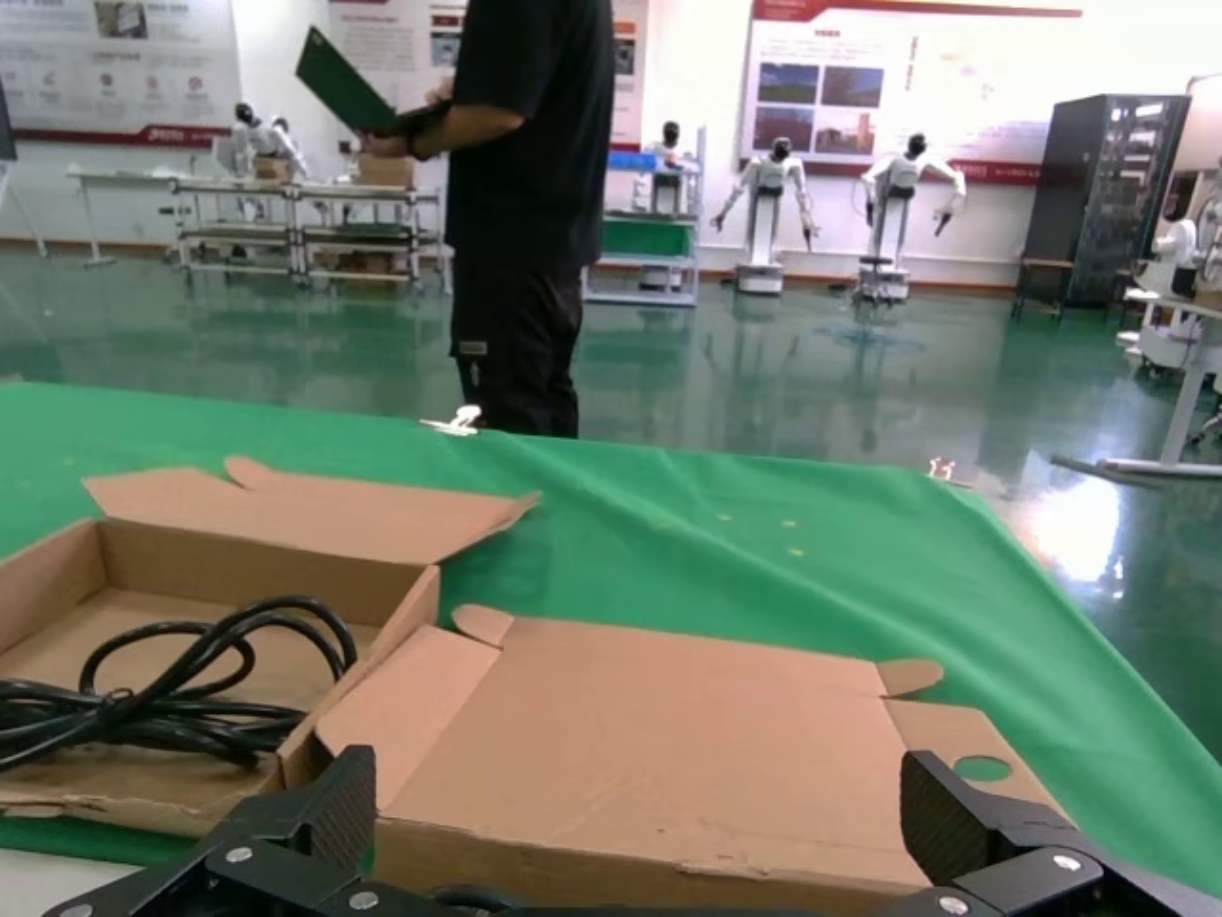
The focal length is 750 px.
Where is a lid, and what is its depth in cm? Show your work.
Position in the image: (337, 516)
Endpoints: (86, 481), (494, 532)
Span in the image = sqrt((494 - 86)^2 + (532 - 481)^2) = 411 px
Physical span ≈ 31.3 cm
Depth = focal length * physical span / span in the image = 750 * 31.3 / 411 = 57.1 cm
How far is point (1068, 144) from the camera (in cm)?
554.4
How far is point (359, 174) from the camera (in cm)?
553.5
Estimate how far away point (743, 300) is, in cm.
599.6
